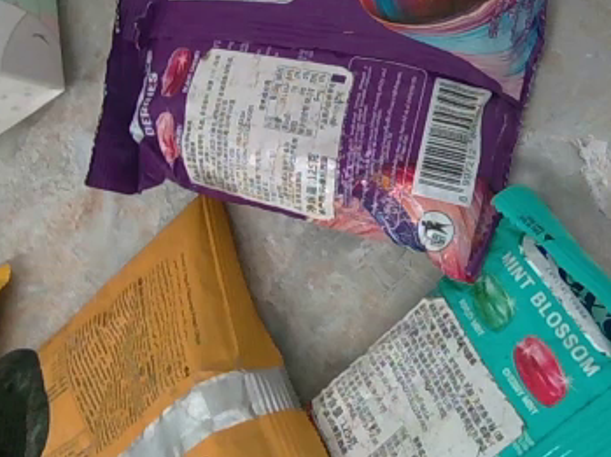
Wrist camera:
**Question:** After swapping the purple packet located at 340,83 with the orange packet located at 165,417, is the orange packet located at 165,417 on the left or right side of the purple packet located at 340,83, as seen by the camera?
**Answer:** right

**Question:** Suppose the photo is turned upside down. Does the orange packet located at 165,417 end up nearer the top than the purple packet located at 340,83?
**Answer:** yes

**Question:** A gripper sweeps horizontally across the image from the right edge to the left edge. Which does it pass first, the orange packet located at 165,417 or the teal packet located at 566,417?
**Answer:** the teal packet

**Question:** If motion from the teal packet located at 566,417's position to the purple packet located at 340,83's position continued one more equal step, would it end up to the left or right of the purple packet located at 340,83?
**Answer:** left

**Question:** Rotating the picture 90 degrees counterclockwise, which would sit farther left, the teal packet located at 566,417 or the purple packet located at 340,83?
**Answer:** the purple packet

